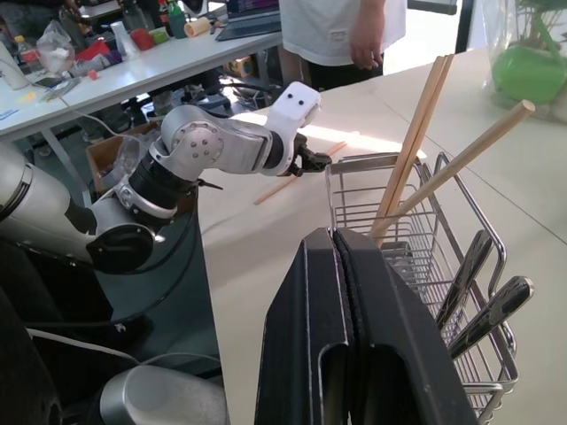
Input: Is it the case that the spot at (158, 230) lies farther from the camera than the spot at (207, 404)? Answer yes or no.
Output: No.
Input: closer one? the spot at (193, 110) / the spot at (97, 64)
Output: The spot at (193, 110).
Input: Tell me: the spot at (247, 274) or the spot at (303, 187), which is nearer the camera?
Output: The spot at (247, 274).
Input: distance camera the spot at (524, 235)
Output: Approx. 406 mm.
